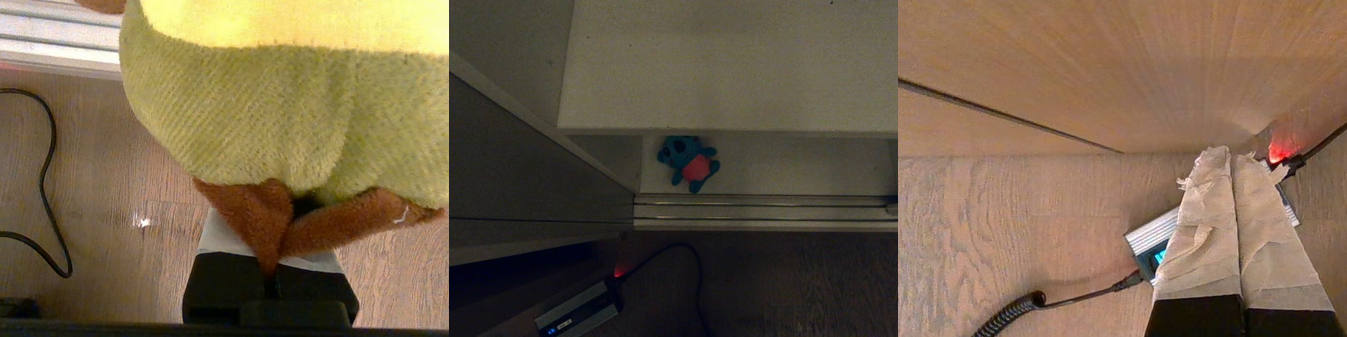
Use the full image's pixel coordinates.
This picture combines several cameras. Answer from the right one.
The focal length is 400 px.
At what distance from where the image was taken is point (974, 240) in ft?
2.094

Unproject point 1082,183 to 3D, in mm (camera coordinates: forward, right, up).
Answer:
(611, -56, -21)

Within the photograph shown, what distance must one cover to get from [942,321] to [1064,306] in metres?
0.186

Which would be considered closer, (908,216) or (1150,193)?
(1150,193)

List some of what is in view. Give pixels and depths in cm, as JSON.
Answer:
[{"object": "wooden floor", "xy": [945, 248], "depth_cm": 64.6}, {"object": "grey box", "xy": [1144, 241], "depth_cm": 54.1}]

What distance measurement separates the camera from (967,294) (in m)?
0.639

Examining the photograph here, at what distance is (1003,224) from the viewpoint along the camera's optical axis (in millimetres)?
631

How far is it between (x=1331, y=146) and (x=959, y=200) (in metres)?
0.554

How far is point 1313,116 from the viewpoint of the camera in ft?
1.814

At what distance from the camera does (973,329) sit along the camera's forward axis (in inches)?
25.07

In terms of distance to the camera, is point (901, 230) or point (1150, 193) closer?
point (1150, 193)

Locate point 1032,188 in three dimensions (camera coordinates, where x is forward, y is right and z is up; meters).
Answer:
(0.624, -0.129, -0.030)

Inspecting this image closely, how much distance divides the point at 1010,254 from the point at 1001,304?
0.075m

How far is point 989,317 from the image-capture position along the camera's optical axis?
63.3 cm

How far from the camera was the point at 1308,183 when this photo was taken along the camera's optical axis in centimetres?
55.3

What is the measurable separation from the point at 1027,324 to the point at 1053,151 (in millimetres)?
270

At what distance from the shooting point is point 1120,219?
1.967 feet
